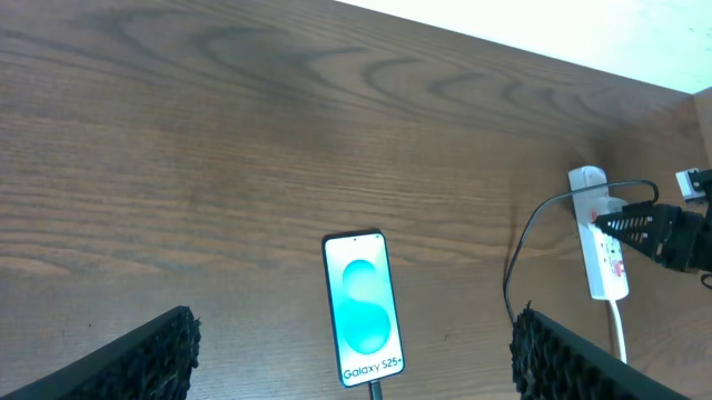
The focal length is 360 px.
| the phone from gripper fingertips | 12.3 in |
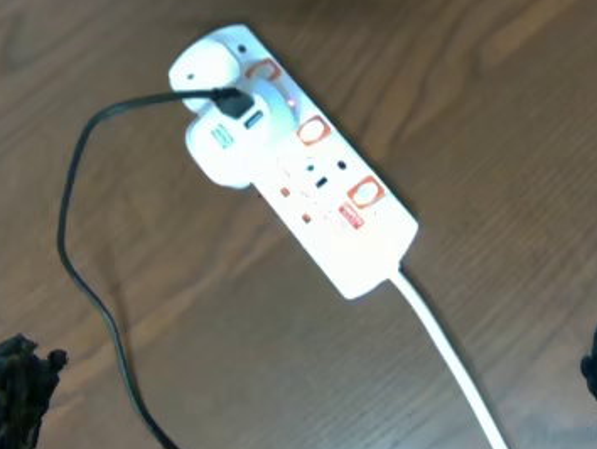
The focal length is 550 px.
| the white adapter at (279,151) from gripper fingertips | 10.5 in |
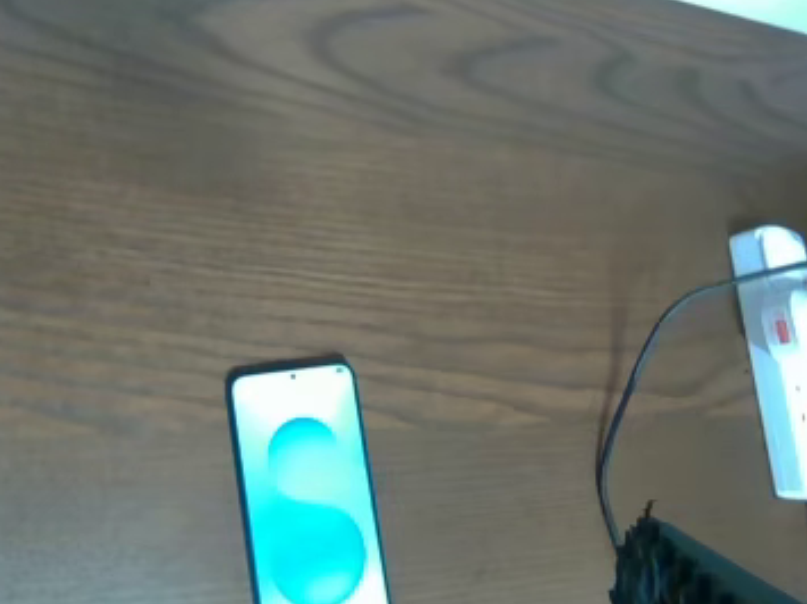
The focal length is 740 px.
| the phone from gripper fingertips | 12.3 in |
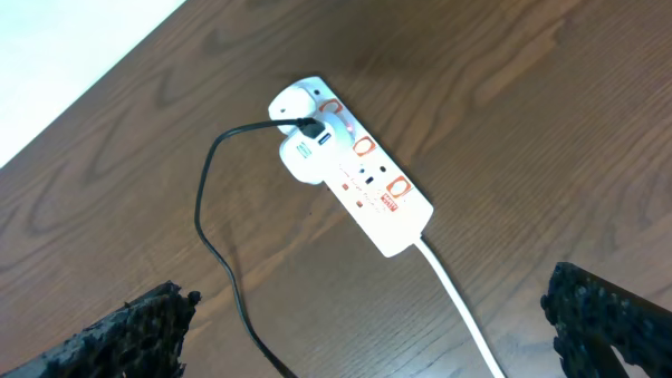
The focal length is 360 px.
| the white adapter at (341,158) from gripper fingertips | 10.5 in |
